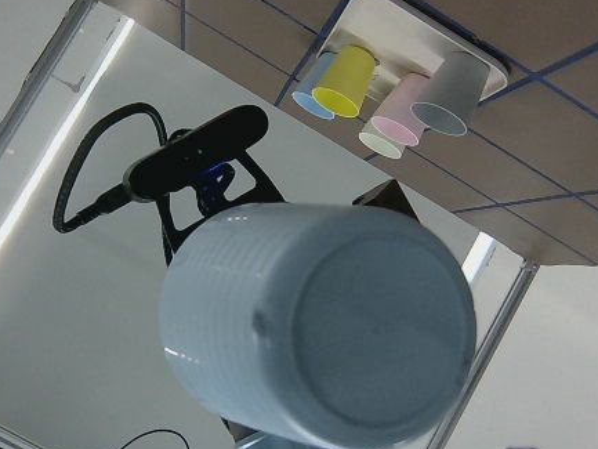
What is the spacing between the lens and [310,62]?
1.110 metres

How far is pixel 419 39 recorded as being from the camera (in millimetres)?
841

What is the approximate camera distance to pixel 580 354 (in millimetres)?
2803

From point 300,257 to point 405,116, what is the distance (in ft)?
2.651

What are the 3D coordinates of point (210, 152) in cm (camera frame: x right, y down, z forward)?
(-4.9, -3.9, 35.1)

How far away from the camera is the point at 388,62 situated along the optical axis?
3.121 ft

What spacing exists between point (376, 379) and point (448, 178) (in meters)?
1.202

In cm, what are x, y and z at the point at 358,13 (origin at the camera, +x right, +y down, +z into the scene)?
(7.7, -27.7, 85.4)

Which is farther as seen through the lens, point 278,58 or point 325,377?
point 278,58

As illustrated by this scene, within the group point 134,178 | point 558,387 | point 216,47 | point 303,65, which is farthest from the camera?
point 558,387

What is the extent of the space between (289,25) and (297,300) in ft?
3.046

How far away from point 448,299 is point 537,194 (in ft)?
3.455

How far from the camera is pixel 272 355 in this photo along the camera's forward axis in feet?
0.450

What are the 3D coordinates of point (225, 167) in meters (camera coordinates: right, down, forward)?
(-0.041, -0.032, 0.361)

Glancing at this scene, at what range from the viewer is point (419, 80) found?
923 millimetres

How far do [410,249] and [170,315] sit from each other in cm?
8.3

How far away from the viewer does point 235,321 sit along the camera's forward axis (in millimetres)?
149

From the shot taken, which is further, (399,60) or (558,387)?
(558,387)

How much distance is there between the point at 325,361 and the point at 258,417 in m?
0.029

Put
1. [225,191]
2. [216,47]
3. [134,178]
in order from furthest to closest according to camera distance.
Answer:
1. [216,47]
2. [225,191]
3. [134,178]

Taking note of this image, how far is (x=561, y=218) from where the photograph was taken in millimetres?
1187

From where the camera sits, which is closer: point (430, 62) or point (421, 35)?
point (421, 35)

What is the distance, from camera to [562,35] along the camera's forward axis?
68.7 centimetres
